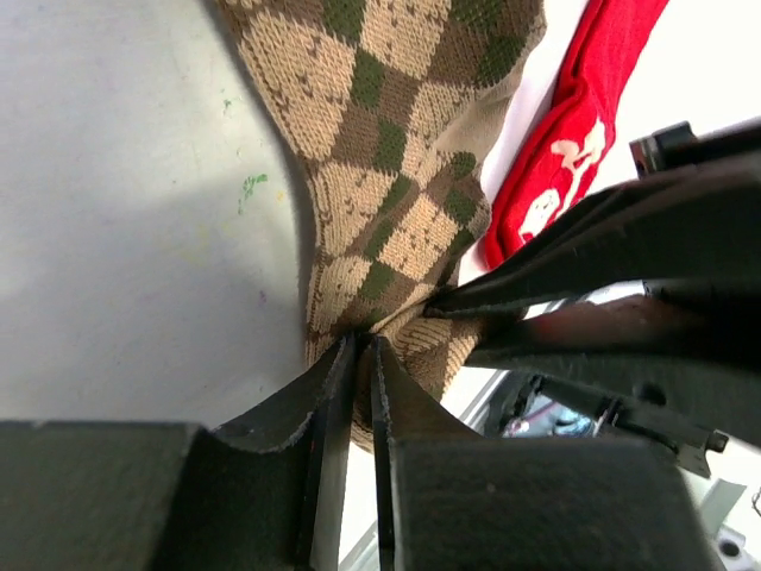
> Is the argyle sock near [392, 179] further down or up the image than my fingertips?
up
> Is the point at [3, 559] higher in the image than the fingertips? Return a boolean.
false
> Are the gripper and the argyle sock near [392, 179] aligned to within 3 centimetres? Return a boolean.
false
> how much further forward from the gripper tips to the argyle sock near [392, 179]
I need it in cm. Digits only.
2.5
